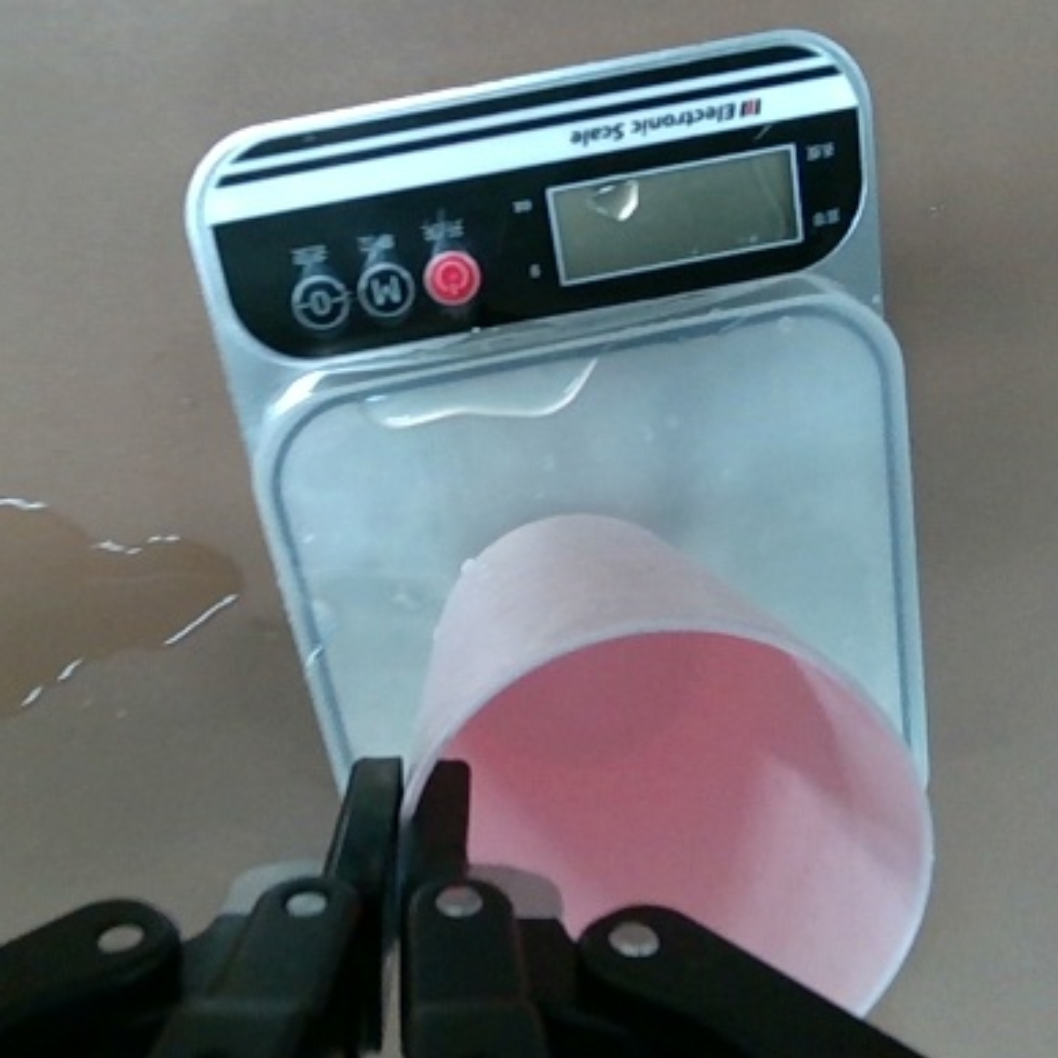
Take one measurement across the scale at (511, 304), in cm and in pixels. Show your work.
Actual size ~ 14.5 cm
Opposite edges: (254, 477), (904, 399)
Apparent size = sqrt((904 - 254)**2 + (477 - 399)**2) = 655 px
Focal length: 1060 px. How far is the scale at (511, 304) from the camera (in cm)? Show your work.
Distance = focal length * actual size / apparent size = 1060 * 14.5 / 655 = 23.5 cm
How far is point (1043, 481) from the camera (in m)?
0.28
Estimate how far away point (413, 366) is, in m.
0.23
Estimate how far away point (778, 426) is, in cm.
23.3
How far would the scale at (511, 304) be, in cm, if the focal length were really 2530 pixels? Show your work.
Distance = focal length * actual size / apparent size = 2530 * 14.5 / 655 = 56.0 cm
